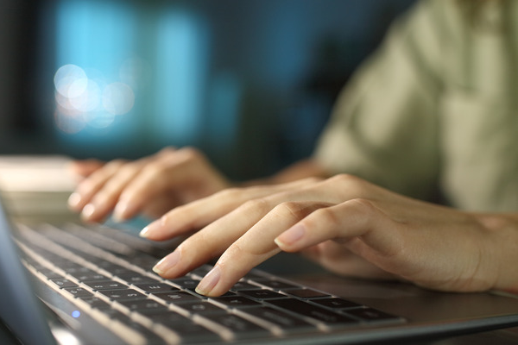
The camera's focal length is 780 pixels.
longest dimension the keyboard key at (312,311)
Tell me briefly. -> About 3.8 cm, I think.
